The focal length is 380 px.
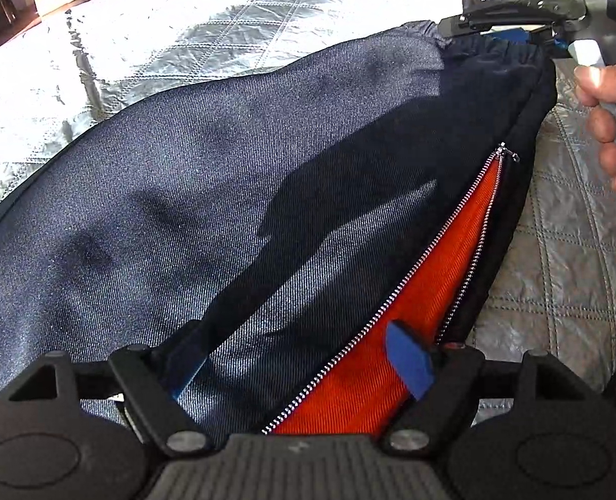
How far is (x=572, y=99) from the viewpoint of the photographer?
27.2 cm

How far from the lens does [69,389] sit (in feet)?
0.23

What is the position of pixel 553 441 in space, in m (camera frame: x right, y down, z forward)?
(0.046, 0.036, 0.052)

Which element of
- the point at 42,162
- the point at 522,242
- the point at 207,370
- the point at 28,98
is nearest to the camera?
the point at 207,370

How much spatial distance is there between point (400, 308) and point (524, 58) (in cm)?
23.7

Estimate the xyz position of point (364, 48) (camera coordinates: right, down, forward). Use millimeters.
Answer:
(41, -141, 235)

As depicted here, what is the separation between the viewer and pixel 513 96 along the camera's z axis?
227 millimetres

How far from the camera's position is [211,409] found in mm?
135

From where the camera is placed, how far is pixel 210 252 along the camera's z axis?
177 mm

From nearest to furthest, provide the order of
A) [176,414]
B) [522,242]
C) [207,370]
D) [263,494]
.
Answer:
[263,494] < [176,414] < [207,370] < [522,242]

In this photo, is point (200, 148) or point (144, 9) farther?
point (144, 9)

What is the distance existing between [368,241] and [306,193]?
0.04 m

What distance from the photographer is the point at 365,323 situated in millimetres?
155

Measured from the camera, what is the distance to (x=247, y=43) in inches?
11.48

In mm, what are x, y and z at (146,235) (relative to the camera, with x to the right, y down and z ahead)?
(-83, -7, 180)

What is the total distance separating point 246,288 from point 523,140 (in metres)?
0.20

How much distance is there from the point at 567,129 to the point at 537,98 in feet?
0.16

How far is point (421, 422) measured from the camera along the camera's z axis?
0.215 ft

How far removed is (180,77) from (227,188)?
14.0 centimetres

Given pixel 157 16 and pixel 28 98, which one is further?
pixel 157 16

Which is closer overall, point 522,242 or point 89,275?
point 89,275

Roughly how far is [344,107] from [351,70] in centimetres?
3.4

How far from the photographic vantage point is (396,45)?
0.24 metres
